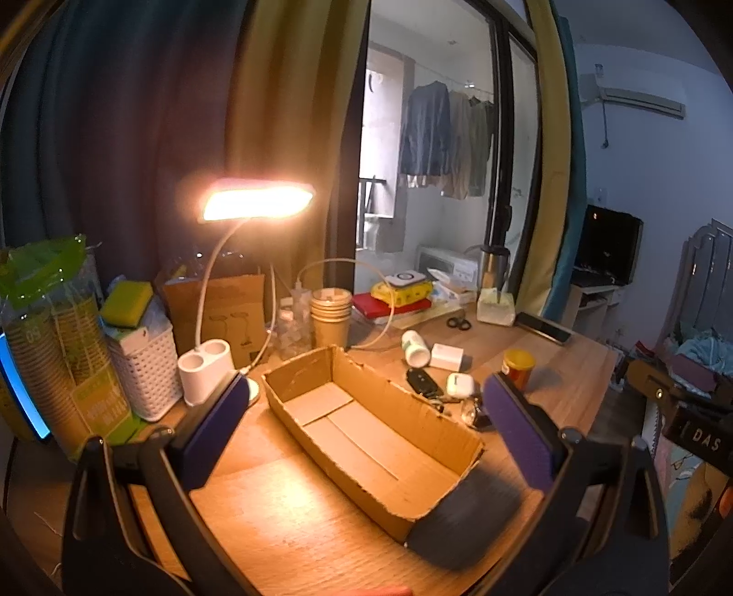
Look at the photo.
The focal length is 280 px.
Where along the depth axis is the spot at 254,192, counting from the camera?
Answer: 0.221 m or so.
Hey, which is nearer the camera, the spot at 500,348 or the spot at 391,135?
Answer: the spot at 500,348
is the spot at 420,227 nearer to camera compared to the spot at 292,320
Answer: No
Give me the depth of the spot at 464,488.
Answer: Depth: 0.251 m.
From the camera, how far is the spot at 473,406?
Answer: The spot at 473,406 sits about 0.337 m away.
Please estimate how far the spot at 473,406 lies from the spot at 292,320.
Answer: It's about 0.304 m.
